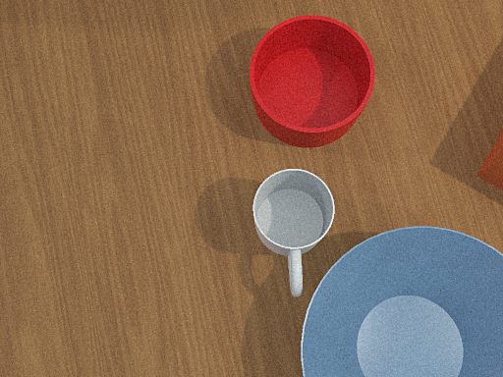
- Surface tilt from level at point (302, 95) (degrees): 0 degrees
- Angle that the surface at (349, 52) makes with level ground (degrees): 87 degrees
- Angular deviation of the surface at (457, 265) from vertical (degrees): 40 degrees
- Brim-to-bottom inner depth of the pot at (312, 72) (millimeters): 61mm
